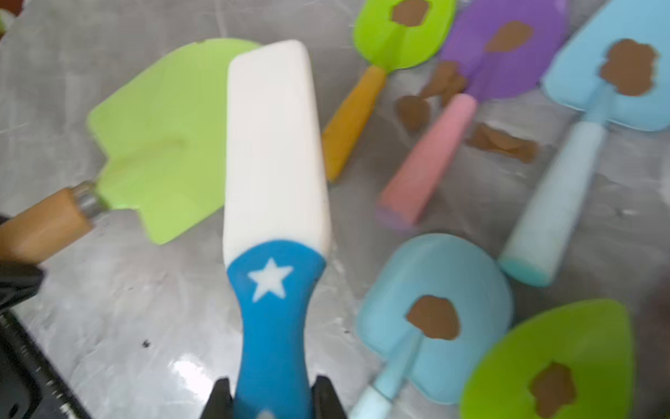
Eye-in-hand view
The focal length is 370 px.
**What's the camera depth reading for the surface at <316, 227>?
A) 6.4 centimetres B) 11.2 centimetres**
B

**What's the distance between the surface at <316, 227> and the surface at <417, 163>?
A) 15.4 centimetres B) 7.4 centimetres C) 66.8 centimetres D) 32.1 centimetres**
A

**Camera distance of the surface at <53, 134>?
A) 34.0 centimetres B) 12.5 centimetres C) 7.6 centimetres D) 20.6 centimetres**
A

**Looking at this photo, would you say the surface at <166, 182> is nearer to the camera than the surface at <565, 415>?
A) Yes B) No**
A

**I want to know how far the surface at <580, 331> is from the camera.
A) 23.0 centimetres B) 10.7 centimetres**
A

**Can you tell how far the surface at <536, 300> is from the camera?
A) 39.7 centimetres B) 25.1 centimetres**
B

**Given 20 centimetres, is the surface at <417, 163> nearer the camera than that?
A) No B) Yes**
A

